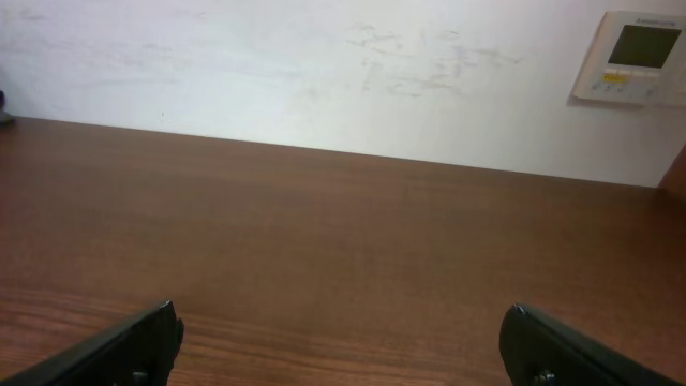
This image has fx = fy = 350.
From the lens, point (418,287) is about 35 cm away.
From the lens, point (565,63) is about 54 cm away.
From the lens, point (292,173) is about 54 cm away.
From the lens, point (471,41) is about 53 cm away.
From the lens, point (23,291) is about 30 cm away.
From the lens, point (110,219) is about 40 cm away.
